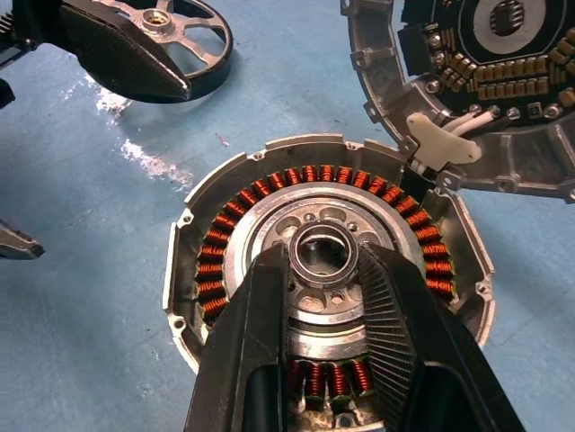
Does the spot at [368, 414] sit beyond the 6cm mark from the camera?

Yes.

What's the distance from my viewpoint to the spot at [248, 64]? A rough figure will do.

Approximately 23cm.

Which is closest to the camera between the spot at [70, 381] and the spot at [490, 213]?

The spot at [70, 381].

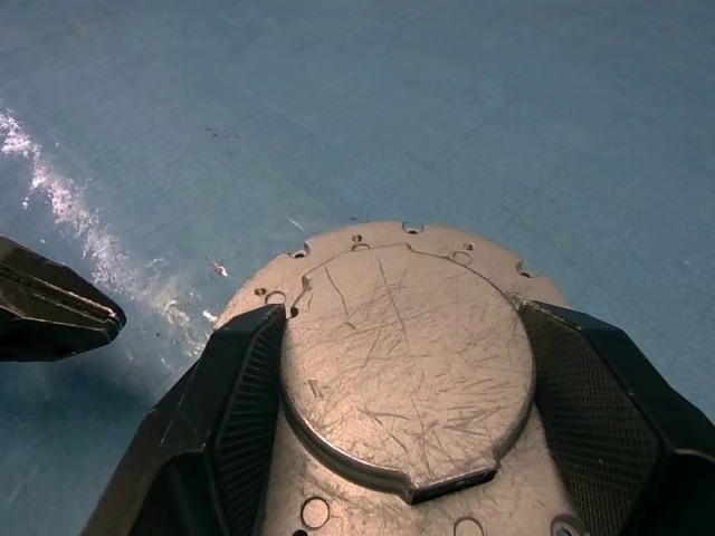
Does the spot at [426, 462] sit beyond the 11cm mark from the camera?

No.

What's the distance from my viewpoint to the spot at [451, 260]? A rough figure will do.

Approximately 12cm.

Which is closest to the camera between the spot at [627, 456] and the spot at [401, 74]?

The spot at [627, 456].

